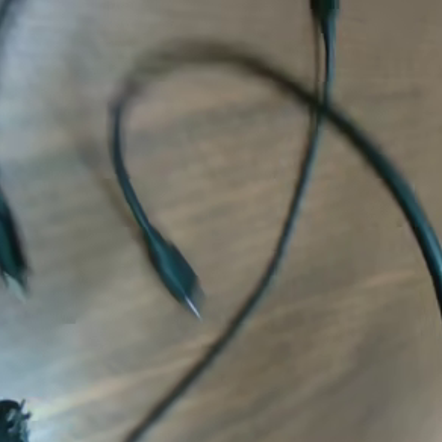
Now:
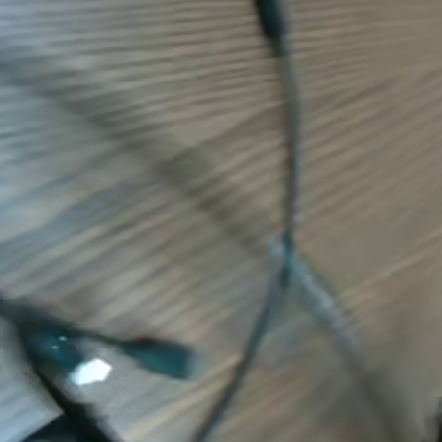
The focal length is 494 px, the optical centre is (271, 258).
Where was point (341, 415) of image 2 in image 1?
[302, 415]
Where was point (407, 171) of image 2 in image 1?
[417, 185]
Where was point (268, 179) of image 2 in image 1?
[283, 160]
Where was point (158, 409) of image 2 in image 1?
[122, 373]
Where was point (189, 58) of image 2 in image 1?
[231, 14]
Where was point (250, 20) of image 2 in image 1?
out of view
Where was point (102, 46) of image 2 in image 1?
out of view
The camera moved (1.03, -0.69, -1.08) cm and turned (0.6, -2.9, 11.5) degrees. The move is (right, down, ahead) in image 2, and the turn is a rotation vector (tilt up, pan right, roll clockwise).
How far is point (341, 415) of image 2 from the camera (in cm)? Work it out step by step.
Match in image 1: (302, 415)
Lens distortion: small
Corrected for the turn = (302, 415) rotated by (-0.6, 2.9, -11.5) degrees = (359, 410)
Disparity in x = 359 − 341 = 18 px
Pixels from centre = 359 − 271 = 88 px
Depth = (focal length × move right − pixels from centre × move ahead) ÷ disparity = (494 × 1.03 − 88 × (-1.08)) ÷ 18 = (508.82 − (-95.04)) ÷ 18 = 603.86 ÷ 18 = 33.5 cm
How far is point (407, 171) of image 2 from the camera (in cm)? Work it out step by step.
Match in image 1: (417, 185)
Lens distortion: small
Corrected for the turn = (417, 185) rotated by (-0.6, 2.9, -11.5) degrees = (427, 159)
Disparity in x = 427 − 407 = 20 px
Pixels from centre = 427 − 271 = 156 px
Depth = (focal length × move right − pixels from centre × move ahead) ÷ disparity = (494 × 1.03 − 156 × (-1.08)) ÷ 20 = (508.82 − (-168.48)) ÷ 20 = 677.3 ÷ 20 = 33.9 cm
